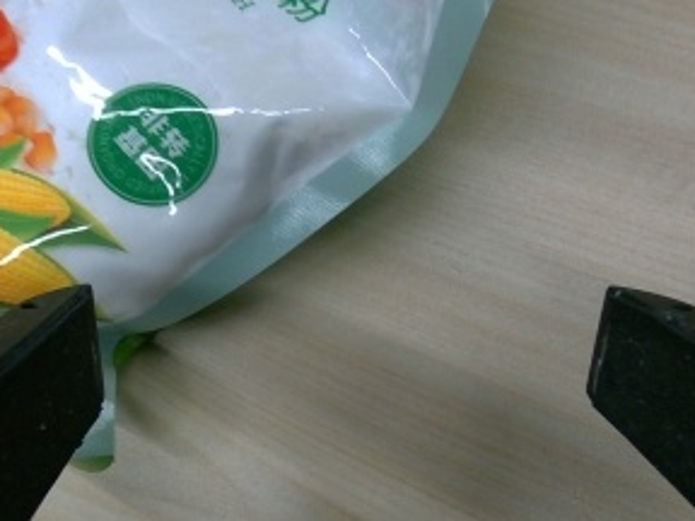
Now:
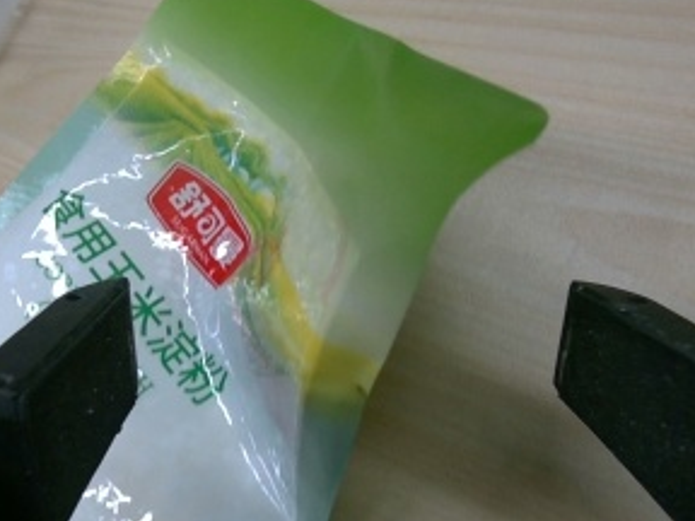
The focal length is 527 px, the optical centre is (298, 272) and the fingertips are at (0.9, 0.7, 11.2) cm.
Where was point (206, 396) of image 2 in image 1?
[309, 17]
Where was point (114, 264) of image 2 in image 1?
out of view
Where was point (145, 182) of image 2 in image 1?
out of view
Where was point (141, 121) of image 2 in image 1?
out of view
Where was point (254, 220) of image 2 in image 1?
out of view
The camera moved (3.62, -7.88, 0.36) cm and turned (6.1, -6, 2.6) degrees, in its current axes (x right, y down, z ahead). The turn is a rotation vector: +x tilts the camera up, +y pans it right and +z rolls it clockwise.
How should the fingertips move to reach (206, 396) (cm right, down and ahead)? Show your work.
In image 1: (309, 17)
Lens distortion: small
Corrected for the turn = (309, 17) rotated by (-6.1, 6, -2.6) degrees = (353, 80)
Shift in y = 80 − 396 = -316 px
Pixels from centre = 80 − 272 = -192 px
Depth = (focal length × move down − pixels from centre × move ahead) ÷ shift = (527 × (-7.88) − (-192) × 0.36) ÷ (-316) = (-4152.76 − (-69.12)) ÷ (-316) = -4083.64 ÷ (-316) = 12.9 cm
Right of the camera = (x − centre x) × depth ÷ focal length = (206 − 298) × 12.9 ÷ 527 = -2.3 cm
Down from the camera = (y − centre y) × depth ÷ focal length = (396 − 272) × 12.9 ÷ 527 = 3.0 cm
Offset = (right, down, depth) − fingertips = (-2.3, 3.0, 12.9) − (0.9, 0.7, 11.2) = (-3.2, 2.3, 1.7) cm
Between the fingers? no
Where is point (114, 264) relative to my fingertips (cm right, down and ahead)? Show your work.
In image 1: out of view, so can't triangulate
Estimated depth ≈ 13.9 cm
Right of the camera = (x − centre x) × depth ÷ focal length = (114 − 298) × 13.9 ÷ 527 = -4.9 cm
Down from the camera = (y − centre y) × depth ÷ focal length = (264 − 272) × 13.9 ÷ 527 = -0.2 cm
Offset = (right, down, depth) − fingertips = (-4.9, -0.2, 13.9) − (0.9, 0.7, 11.2) = (-5.8, -0.9, 2.7) cm
Between the fingers? no
